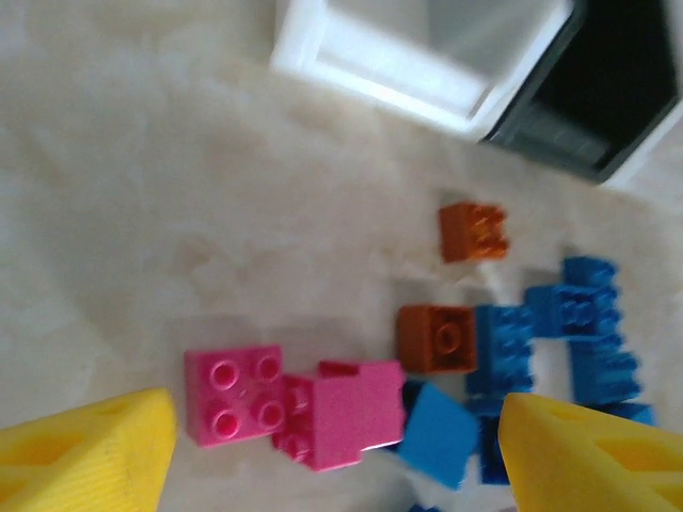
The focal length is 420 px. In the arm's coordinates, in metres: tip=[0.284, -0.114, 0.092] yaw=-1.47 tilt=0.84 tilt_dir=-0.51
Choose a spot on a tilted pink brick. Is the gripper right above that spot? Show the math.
Tilted pink brick: pixel (342, 413)
Spot straight below the gripper: (242, 388)
Gap right in the picture ≈ 0.035 m
Gap up in the picture ≈ -0.010 m
Picture right, in the arm's axes = (cos(yaw), sin(yaw)) = (cos(-1.47), sin(-1.47)) = (0.101, -0.995)
Picture up, in the arm's axes = (-sin(yaw), cos(yaw)) = (0.995, 0.101)
Move = gap right × picture right + gap up × picture up = 0.035 × (0.101, -0.995) + (-0.010) × (0.995, 0.101) = (-0.006, -0.036) m
Target = tip + move = (0.284, -0.114) + (-0.006, -0.036) = (0.278, -0.150) m
Length of the move = √((-0.006)² + (-0.036)²) = 0.036 m
Lined up (within 0.02 m)? 0.036 ≥ 0.02, so no
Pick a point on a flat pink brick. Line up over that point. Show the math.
Flat pink brick: pixel (232, 392)
Spot straight below the gripper: (242, 388)
Gap right in the picture ≈ -0.003 m
Gap up in the picture ≈ -0.001 m
Picture right, in the arm's axes = (cos(yaw), sin(yaw)) = (cos(-1.47), sin(-1.47)) = (0.101, -0.995)
Picture up, in the arm's axes = (-sin(yaw), cos(yaw)) = (0.995, 0.101)
Move = gap right × picture right + gap up × picture up = -0.003 × (0.101, -0.995) + (-0.001) × (0.995, 0.101) = (-0.001, 0.003) m
Target = tip + move = (0.284, -0.114) + (-0.001, 0.003) = (0.283, -0.111) m
Length of the move = √((-0.001)² + 0.003²) = 0.003 m
Lined up before moving (within 0.02 m)? 0.003 < 0.02, so yes
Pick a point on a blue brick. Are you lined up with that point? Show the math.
Blue brick: pixel (438, 432)
Spot straight below the gripper: (242, 388)
Gap right in the picture ≈ 0.082 m
Gap up in the picture ≈ -0.020 m
Picture right, in the arm's axes = (cos(yaw), sin(yaw)) = (cos(-1.47), sin(-1.47)) = (0.101, -0.995)
Picture up, in the arm's axes = (-sin(yaw), cos(yaw)) = (0.995, 0.101)
Move = gap right × picture right + gap up × picture up = 0.082 × (0.101, -0.995) + (-0.020) × (0.995, 0.101) = (-0.012, -0.084) m
Target = tip + move = (0.284, -0.114) + (-0.012, -0.084) = (0.272, -0.198) m
Length of the move = √((-0.012)² + (-0.084)²) = 0.085 m
Lined up (within 0.02 m)? 0.085 ≥ 0.02, so no
